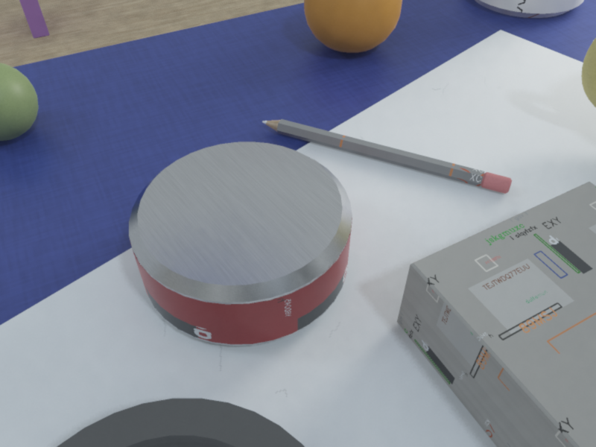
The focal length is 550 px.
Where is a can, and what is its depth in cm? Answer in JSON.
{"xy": [242, 242], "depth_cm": 19.4}
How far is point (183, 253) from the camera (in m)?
0.190
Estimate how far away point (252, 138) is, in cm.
29.4
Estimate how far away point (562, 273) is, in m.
0.182
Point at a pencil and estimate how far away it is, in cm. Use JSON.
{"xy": [392, 156], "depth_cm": 27.3}
